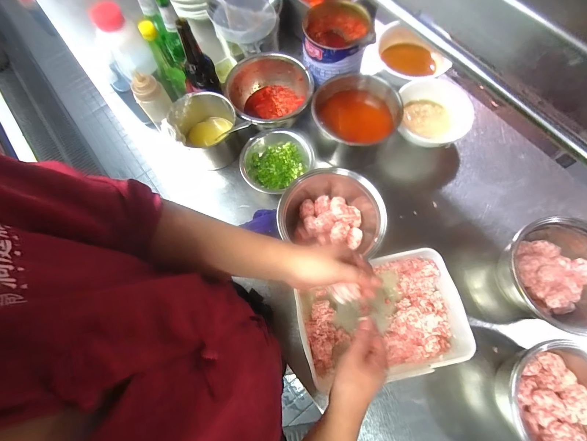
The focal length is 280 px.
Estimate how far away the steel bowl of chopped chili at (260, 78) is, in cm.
71.5
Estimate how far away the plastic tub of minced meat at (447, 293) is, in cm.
55.0
